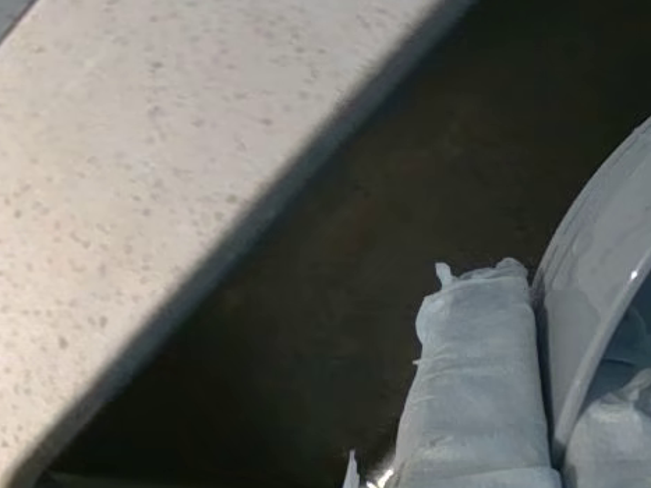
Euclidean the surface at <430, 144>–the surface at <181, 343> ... 12.7 cm
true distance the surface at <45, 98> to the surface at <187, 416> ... 13.8 cm
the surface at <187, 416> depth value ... 38.6 cm
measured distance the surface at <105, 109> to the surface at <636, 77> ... 23.8 cm
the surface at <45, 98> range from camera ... 36.5 cm
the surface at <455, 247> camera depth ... 42.6 cm
